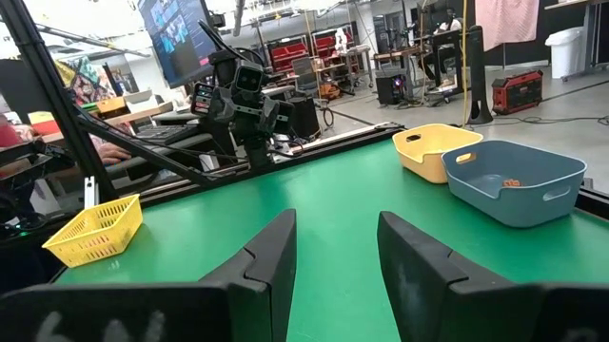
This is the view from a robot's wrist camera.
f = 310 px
depth check: point (532,139) vs point (331,24), which is farther
I think point (331,24).

depth check: point (419,45) vs point (253,243), which is farther
I think point (419,45).

Quick check: how far is point (532,139) from point (578,27)?
Roughly 8.9 feet in a straight line.

What's the range from the camera to point (578,27)?
It's about 13.0 feet away.

Point (253,243) to point (419,45), how far?
They're about 17.1 feet apart.

In this picture, how far from the camera is point (110,30)?
Estimated at 13.8 feet.

